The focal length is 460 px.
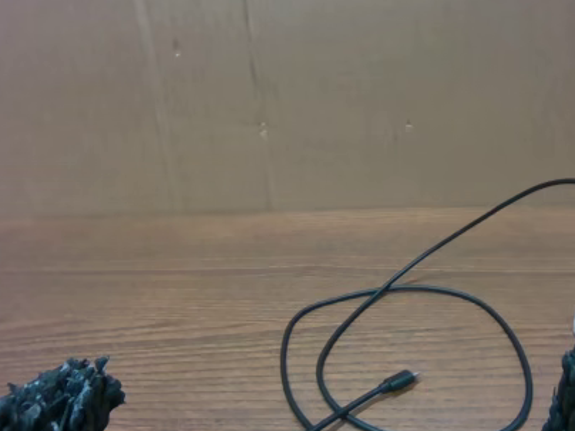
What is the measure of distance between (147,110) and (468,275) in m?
0.47

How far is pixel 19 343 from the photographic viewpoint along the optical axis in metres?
0.45

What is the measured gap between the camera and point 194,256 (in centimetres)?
56.1

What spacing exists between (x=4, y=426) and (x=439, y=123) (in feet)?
1.85

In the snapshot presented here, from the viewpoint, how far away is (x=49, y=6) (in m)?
0.62

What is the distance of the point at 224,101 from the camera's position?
617 mm

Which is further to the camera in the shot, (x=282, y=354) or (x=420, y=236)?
(x=420, y=236)

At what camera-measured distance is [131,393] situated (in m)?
0.37

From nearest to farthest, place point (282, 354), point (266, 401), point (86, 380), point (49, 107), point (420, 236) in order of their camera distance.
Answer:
point (86, 380) < point (266, 401) < point (282, 354) < point (420, 236) < point (49, 107)

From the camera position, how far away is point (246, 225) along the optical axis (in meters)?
0.62

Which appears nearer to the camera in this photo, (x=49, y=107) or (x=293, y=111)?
(x=293, y=111)

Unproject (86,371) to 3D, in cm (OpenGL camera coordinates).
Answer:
(-3.8, -3.0, -9.2)

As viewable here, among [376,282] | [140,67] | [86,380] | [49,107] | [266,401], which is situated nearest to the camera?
[86,380]

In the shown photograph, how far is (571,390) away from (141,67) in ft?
2.08

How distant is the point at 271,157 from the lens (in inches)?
24.85

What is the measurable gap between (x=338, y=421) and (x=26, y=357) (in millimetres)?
287

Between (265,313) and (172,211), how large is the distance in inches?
12.45

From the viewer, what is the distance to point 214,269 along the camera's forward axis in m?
0.53

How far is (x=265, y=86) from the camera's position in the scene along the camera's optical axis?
596 mm

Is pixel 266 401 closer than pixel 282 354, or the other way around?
pixel 266 401

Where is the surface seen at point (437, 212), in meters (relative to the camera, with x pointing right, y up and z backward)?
(0.196, 0.004, -0.584)

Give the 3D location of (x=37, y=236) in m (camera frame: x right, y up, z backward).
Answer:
(-0.347, -0.030, -0.680)

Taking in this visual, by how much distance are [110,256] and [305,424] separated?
374 mm
